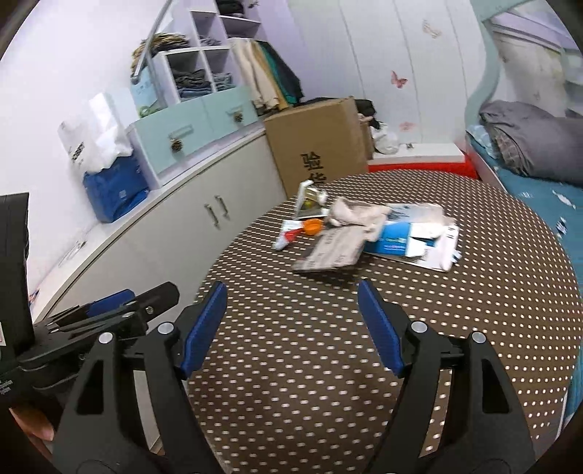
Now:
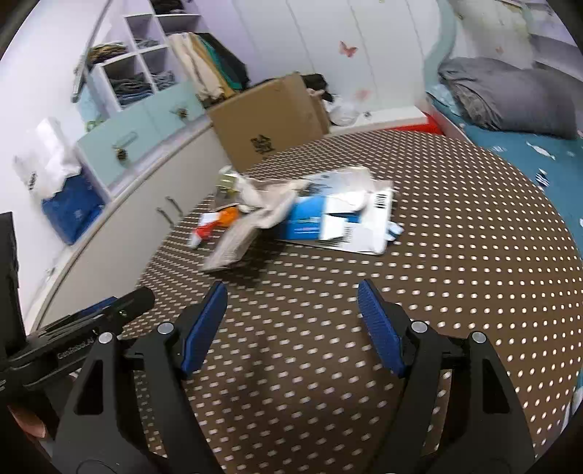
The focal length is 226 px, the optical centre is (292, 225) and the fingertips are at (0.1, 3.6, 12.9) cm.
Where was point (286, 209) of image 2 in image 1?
[380, 229]
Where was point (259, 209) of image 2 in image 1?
[357, 226]
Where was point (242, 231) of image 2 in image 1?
[348, 242]
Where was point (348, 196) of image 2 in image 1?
[428, 226]
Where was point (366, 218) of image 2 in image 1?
[439, 244]
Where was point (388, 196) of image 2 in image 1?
[456, 230]
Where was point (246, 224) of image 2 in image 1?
[349, 236]
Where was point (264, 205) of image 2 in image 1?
[363, 223]
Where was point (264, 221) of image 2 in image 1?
[370, 236]
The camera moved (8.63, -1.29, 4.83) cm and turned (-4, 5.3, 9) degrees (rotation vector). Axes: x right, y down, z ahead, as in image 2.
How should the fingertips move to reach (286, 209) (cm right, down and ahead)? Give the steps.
In image 1: (380, 229)
Lens distortion: too large to triangulate
Depth ≈ 21.8 cm
Right of the camera = (x − centre x) × depth / focal length = (286 − 292) × 21.8 / 226 = -0.6 cm
Down from the camera = (y − centre y) × depth / focal length = (209 − 225) × 21.8 / 226 = -1.5 cm
From the fingertips = (right, down, depth) − fingertips = (-0.6, -1.5, 21.8) − (0.1, 3.6, 12.9) = (-0.7, -5.1, 8.9) cm
Would the fingertips close on that exact spot? no
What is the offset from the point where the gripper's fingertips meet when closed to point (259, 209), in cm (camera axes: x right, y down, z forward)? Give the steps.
In image 1: (357, 226)
Lens distortion: small
With the camera's turn undone = (357, 226) rotated by (4, -5.3, -9) degrees = (333, 202)
Disparity in x = 333 − 259 = 74 px
Pixels from centre = 333 − 292 = 41 px
Depth = (focal length × move right − pixels from centre × move ahead) / disparity = (226 × 8.63 − 41 × 4.83) / 74 = (1950.38 − 198.03) / 74 = 1752.35 / 74 = 23.7 cm
Right of the camera = (x − centre x) × depth / focal length = (259 − 292) × 23.7 / 226 = -3.5 cm
Down from the camera = (y − centre y) × depth / focal length = (209 − 225) × 23.7 / 226 = -1.7 cm
From the fingertips = (right, down, depth) − fingertips = (-3.5, -1.7, 23.7) − (0.1, 3.6, 12.9) = (-3.6, -5.3, 10.8) cm
Would the fingertips close on that exact spot? no
